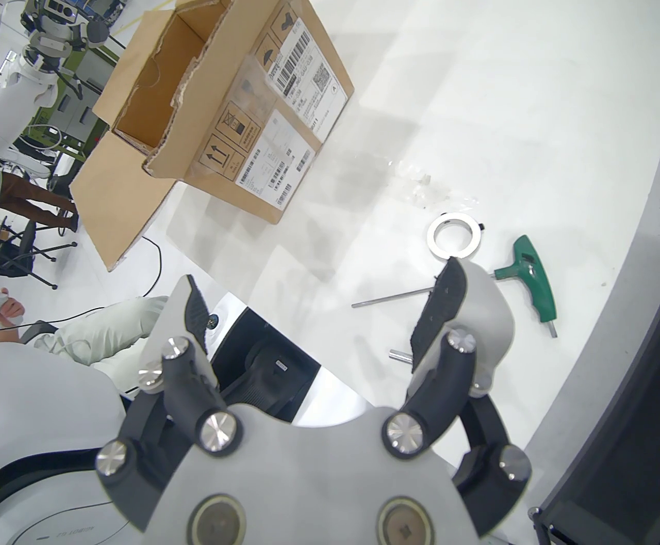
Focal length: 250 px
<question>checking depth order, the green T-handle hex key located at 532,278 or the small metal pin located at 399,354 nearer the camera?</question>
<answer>The green T-handle hex key</answer>
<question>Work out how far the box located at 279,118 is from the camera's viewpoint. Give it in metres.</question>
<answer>0.294 metres</answer>
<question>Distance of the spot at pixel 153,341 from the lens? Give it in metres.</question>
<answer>0.085 metres</answer>
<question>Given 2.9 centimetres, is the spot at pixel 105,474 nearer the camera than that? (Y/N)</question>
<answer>N</answer>
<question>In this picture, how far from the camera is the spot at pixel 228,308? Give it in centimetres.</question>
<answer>72.2 centimetres</answer>
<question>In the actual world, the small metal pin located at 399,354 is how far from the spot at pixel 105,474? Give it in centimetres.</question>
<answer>25.5 centimetres</answer>
